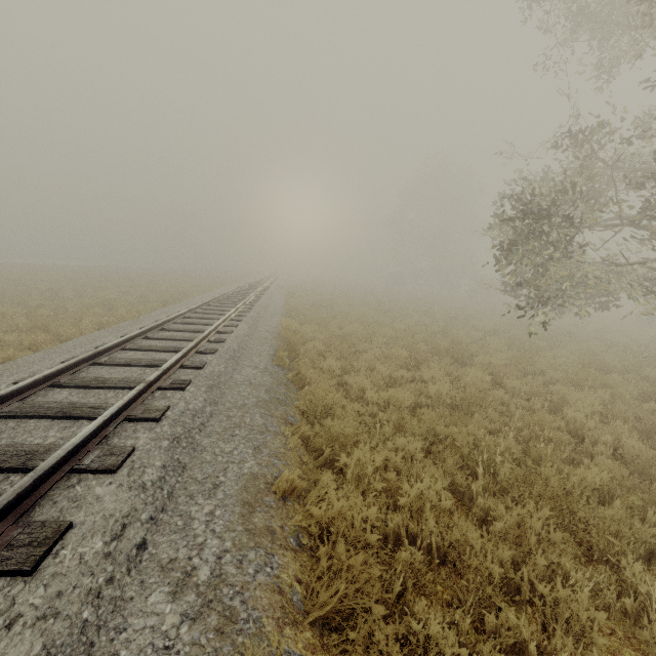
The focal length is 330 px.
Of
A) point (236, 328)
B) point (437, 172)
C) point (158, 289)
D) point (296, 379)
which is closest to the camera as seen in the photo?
point (296, 379)

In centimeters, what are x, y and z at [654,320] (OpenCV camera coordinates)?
(2463, -58, 2475)

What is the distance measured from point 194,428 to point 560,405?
7.60m

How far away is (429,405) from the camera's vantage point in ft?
22.2

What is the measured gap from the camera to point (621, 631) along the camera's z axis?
2.82 metres

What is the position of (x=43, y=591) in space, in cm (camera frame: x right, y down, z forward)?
(-181, 168, 209)

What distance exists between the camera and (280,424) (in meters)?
5.02

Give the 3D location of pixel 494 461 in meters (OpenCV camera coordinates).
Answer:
(2.57, 2.06, 5.06)

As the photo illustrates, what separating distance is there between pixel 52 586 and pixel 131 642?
655 millimetres

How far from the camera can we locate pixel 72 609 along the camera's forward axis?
6.73ft

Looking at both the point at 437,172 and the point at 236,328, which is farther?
the point at 437,172

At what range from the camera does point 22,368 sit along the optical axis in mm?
6129

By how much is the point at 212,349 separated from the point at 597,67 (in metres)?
17.8

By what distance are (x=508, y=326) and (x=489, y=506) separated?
15.3 meters

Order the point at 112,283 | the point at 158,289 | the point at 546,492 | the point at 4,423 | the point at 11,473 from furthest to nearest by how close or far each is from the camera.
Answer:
the point at 112,283, the point at 158,289, the point at 4,423, the point at 546,492, the point at 11,473

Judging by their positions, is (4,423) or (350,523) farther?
(4,423)

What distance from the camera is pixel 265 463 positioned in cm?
395

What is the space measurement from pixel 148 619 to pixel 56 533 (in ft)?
3.25

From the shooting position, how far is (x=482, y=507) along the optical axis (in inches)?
155

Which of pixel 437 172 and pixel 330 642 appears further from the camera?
pixel 437 172

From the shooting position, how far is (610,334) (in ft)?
61.8
